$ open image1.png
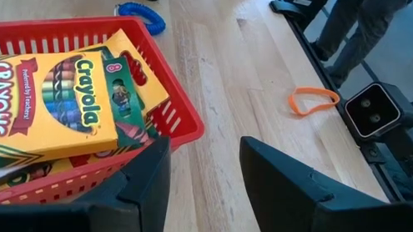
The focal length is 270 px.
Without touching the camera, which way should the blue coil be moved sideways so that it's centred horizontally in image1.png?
right
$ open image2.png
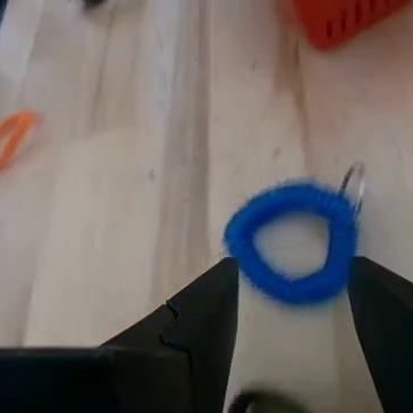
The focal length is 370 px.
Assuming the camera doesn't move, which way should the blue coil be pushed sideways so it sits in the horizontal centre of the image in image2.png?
left
